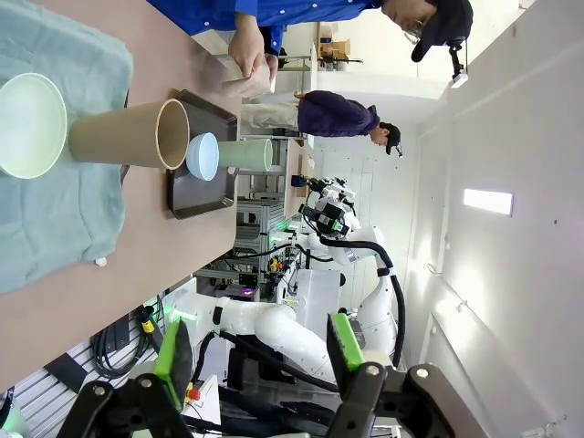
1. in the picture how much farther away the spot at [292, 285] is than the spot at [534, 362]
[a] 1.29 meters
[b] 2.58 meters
[a]
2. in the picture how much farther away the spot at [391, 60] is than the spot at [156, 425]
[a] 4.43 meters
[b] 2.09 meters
[a]
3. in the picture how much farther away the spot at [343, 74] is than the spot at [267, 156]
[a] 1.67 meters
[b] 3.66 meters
[b]
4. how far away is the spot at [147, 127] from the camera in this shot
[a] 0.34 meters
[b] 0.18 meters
[a]
